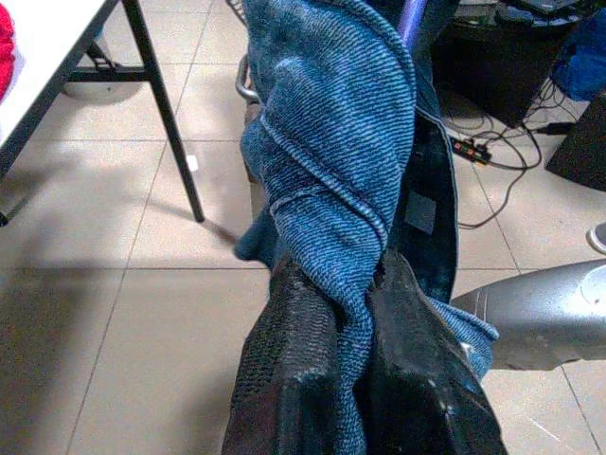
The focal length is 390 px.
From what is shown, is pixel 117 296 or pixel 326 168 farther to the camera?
pixel 117 296

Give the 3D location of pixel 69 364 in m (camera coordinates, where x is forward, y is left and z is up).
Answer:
(0.941, 0.581, -0.325)

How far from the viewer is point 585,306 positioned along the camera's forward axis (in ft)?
1.016

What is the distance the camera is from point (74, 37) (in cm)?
43.4

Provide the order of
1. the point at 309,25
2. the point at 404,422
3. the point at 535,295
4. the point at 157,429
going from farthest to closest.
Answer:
the point at 157,429 → the point at 535,295 → the point at 309,25 → the point at 404,422

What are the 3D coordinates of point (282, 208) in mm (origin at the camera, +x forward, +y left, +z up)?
(80, 5, 5)

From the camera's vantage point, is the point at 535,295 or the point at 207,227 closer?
the point at 535,295

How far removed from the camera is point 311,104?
0.076m

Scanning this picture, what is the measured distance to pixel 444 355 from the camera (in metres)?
0.061

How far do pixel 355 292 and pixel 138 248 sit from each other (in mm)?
1189

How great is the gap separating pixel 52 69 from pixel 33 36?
8.6 cm

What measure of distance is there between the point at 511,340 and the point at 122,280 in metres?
1.010

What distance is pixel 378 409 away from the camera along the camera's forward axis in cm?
6.3

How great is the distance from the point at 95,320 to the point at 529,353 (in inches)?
39.71

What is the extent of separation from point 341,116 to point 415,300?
0.123 ft

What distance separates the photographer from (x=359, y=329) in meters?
0.068

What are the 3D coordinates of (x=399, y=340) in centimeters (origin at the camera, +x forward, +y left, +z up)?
(6.2, -1.5, -1.8)

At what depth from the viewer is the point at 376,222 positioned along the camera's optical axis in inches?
2.96

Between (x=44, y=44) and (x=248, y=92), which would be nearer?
(x=44, y=44)

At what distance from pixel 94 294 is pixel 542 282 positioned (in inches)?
42.03

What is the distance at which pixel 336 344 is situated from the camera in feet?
0.203

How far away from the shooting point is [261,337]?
0.064 metres

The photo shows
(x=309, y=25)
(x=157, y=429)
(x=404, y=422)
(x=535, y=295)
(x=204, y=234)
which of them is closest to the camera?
(x=404, y=422)
